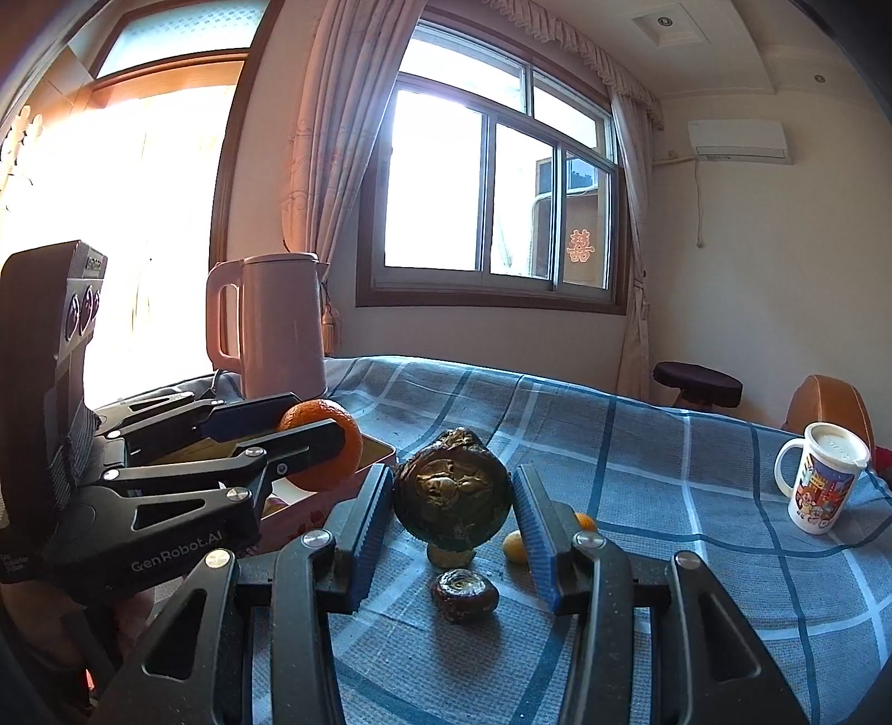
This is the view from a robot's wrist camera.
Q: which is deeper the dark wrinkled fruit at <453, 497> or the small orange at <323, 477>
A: The small orange.
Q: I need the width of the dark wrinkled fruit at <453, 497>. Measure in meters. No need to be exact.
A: 0.04 metres.
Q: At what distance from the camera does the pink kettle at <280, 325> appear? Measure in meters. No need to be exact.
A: 0.44 metres.
